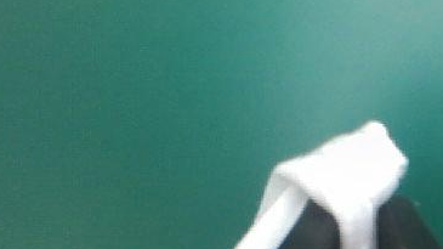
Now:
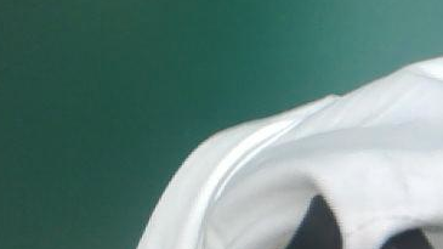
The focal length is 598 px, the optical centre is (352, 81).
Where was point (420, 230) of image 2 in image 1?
on the gripper
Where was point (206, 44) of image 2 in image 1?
out of view
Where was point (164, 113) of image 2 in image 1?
out of view
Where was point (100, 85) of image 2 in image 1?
out of view
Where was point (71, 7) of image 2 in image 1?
out of view
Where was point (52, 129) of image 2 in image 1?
out of view
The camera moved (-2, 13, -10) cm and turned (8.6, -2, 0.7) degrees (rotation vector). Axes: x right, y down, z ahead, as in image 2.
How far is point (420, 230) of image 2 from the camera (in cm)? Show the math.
Same point in image 1: it moves with the camera, so can't triangulate
Depth by eye ≈ 10.4 cm
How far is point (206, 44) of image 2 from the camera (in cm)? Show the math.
Same point in image 1: out of view, so can't triangulate
Depth by eye ≈ 26.6 cm
